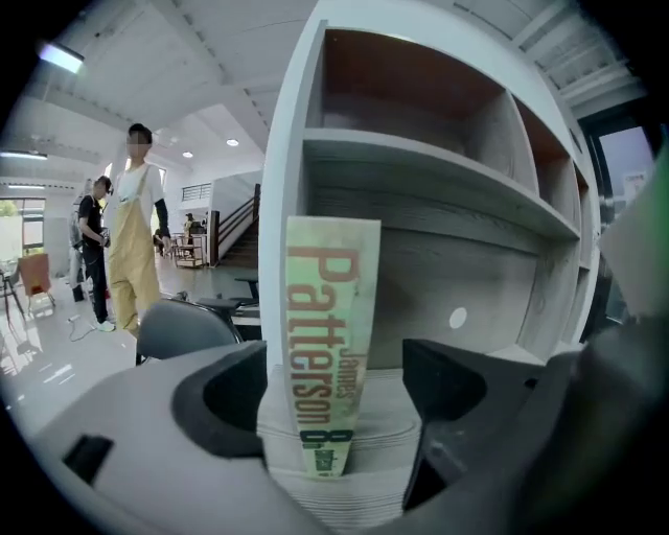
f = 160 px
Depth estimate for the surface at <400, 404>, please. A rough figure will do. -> Close to 20 cm.
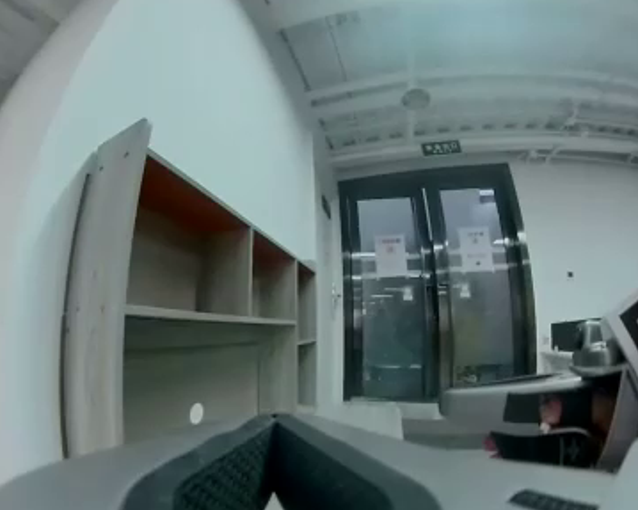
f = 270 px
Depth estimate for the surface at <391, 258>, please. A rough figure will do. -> Close to 273 cm.
